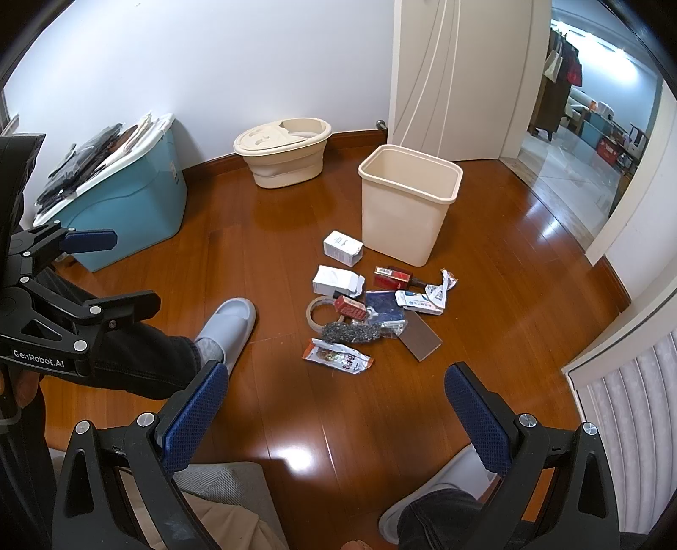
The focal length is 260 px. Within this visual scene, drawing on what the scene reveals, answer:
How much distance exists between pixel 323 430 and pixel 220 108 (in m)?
1.20

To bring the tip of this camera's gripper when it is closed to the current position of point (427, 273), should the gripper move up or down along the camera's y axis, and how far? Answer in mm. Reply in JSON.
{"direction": "up", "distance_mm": 87}

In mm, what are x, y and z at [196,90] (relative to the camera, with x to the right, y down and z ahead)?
(-562, -812, 710)

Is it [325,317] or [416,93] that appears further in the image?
[416,93]

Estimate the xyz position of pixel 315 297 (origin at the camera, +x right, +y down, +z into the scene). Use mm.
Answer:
(-52, 18, 678)

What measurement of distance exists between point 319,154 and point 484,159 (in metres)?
0.96

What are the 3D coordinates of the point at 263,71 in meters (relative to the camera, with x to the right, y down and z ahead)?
(-0.290, -0.887, 0.751)

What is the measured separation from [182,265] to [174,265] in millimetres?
35

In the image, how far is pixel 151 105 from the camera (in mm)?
664

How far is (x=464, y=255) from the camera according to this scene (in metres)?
0.75

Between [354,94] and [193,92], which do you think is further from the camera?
[354,94]

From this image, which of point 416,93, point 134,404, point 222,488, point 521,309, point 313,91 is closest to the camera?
point 222,488

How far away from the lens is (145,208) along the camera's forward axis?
2.230 feet

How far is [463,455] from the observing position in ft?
1.37

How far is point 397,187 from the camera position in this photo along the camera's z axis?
53.7cm

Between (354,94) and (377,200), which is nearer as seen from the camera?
(377,200)

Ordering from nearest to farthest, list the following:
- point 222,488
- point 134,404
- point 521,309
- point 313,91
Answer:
1. point 222,488
2. point 134,404
3. point 521,309
4. point 313,91

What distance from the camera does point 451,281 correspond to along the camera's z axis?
669 millimetres

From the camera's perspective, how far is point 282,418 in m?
0.51

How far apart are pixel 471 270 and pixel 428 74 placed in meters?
0.75

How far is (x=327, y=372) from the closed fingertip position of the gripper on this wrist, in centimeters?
45.9

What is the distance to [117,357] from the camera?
0.27 m

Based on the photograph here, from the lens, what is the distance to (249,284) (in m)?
0.71

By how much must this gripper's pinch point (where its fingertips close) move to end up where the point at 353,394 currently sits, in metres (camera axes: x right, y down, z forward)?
(0.038, 0.189, 0.406)

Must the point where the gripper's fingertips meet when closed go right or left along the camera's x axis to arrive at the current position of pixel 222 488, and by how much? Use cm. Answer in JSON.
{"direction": "left", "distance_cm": 16.8}

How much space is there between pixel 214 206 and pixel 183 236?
0.18 meters

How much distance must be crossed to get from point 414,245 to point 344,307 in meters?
0.25
